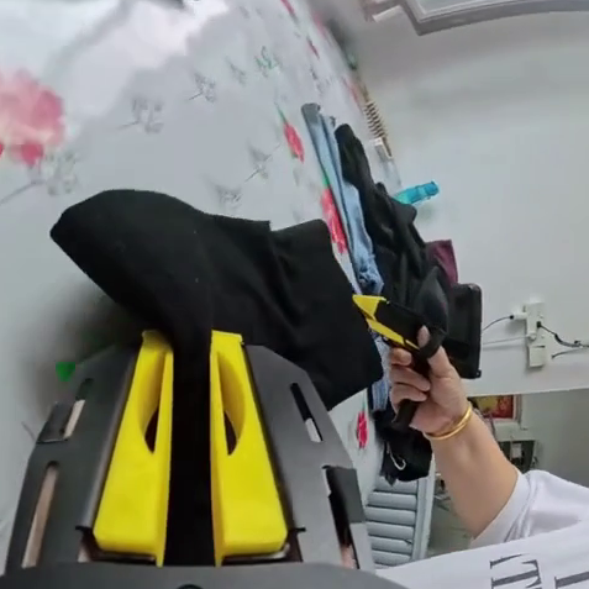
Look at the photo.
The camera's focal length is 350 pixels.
Looking through the camera, the surface at (69, 498) is about 0.05 m away.
Looking through the camera, the surface at (288, 153) is about 0.53 m away.
Between the surface at (330, 36) and the surface at (430, 222), the lens is nearest to the surface at (330, 36).
The distance between the lens and the surface at (426, 56) is 1.62 m.
Looking through the camera, the surface at (405, 58) is about 1.67 m away.
